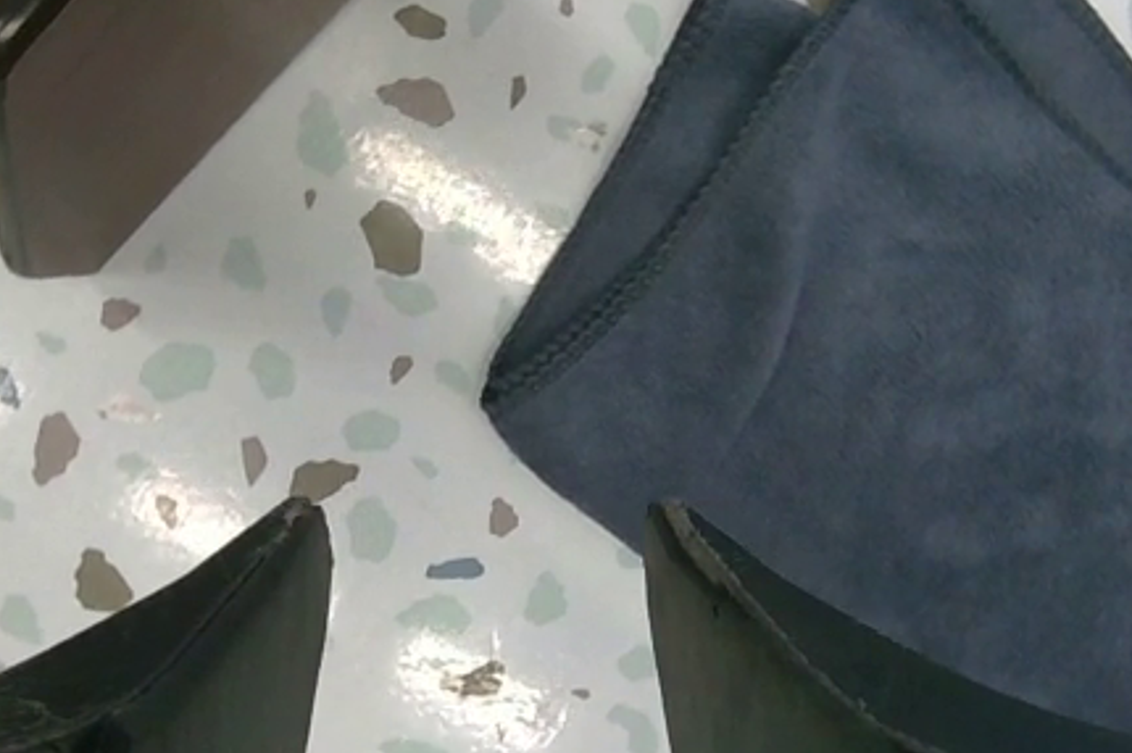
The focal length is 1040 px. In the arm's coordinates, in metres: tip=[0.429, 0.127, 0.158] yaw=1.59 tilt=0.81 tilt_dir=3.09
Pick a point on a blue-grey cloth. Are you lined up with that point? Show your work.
Blue-grey cloth: at (906, 293)
Going straight down, the gripper lands at: (450, 423)
Gap right in the image ≈ 0.126 m
Gap up in the image ≈ 0.037 m
Image right, in the arm's axes = (cos(yaw), sin(yaw)) = (cos(1.59), sin(1.59)) = (-0.019, 1.000)
Image up, in the arm's axes = (-sin(yaw), cos(yaw)) = (-1.000, -0.019)
Move = gap right × image right + gap up × image up = 0.126 × (-0.019, 1.000) + 0.037 × (-1.000, -0.019) = (-0.039, 0.125) m
New position = tip + move = (0.429, 0.127) + (-0.039, 0.125) = (0.390, 0.252) m
Length of the move = √((-0.039)² + 0.125²) = 0.131 m
Lined up (within 0.02 m)? 0.131 ≥ 0.02, so no
